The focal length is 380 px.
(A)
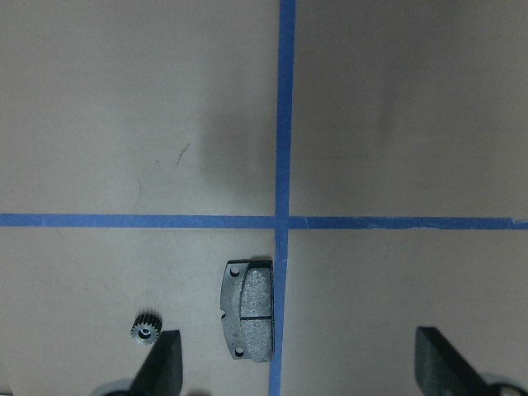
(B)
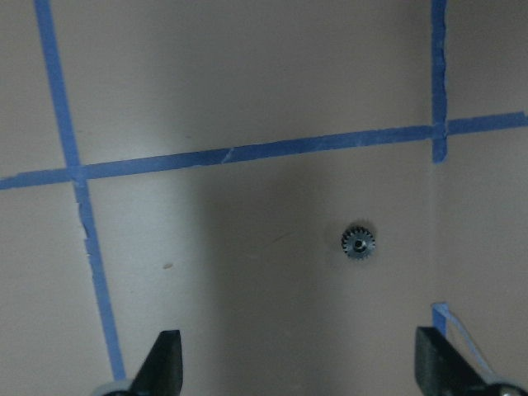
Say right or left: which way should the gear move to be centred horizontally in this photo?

left

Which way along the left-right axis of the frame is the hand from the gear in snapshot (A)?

right

